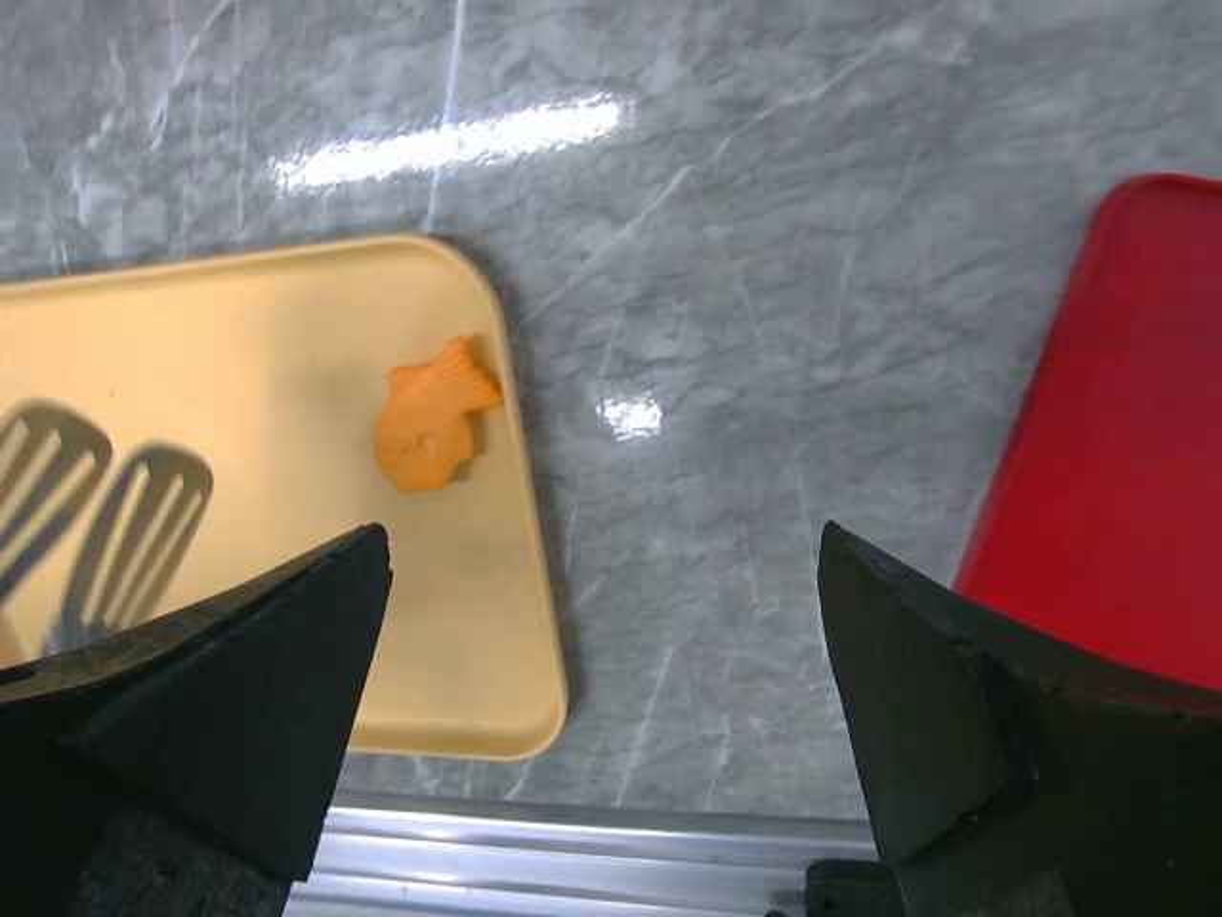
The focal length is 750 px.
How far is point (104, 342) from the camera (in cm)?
30.7
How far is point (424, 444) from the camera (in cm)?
27.4
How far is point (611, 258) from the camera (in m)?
0.26
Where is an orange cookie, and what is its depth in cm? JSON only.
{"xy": [422, 434], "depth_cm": 27.2}
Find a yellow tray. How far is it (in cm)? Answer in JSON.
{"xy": [249, 362], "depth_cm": 29.6}
